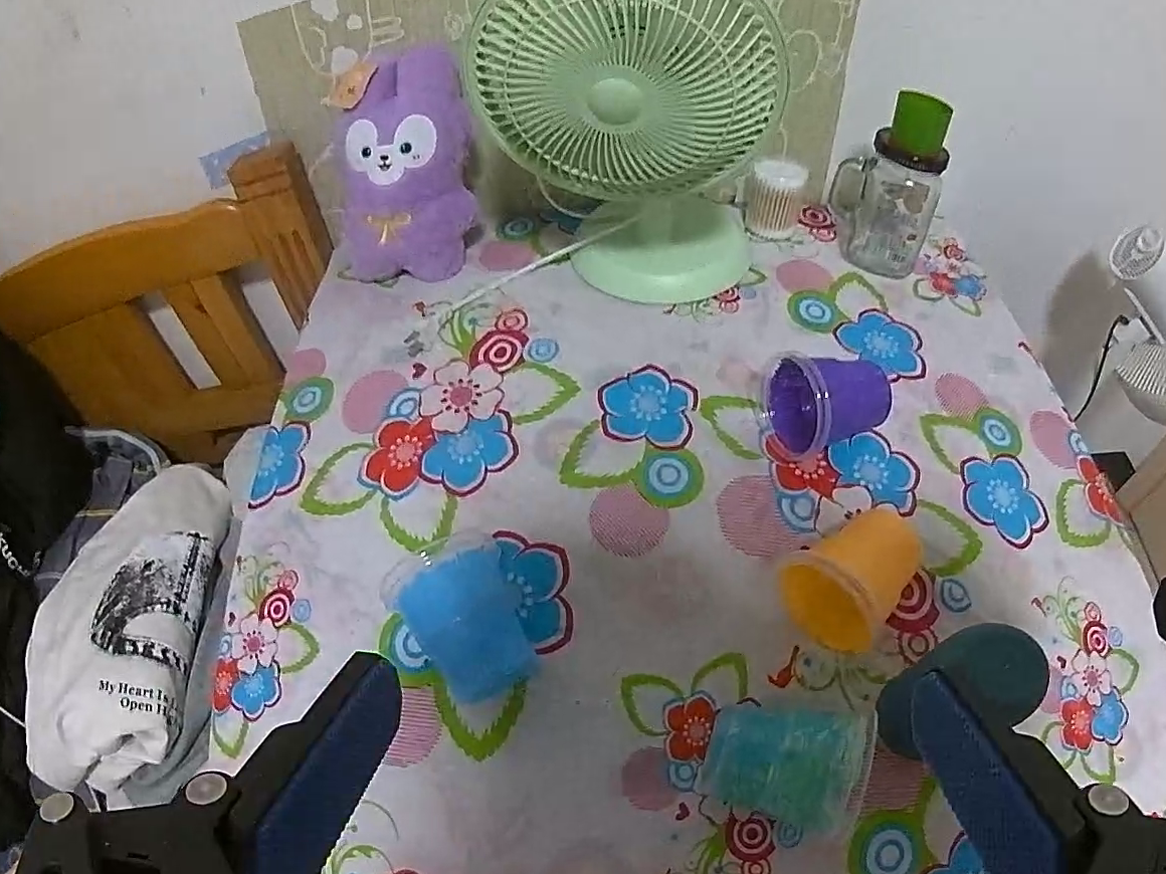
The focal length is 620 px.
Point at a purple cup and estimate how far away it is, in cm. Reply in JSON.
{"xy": [825, 402], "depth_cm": 39.0}
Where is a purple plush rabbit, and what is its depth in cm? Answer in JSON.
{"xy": [403, 169], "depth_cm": 46.7}
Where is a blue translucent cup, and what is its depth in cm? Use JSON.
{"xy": [466, 621], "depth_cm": 31.7}
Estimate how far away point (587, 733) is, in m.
0.34
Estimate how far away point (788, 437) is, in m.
0.45
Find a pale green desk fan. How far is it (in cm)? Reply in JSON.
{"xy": [627, 83], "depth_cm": 32.4}
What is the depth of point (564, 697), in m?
0.35
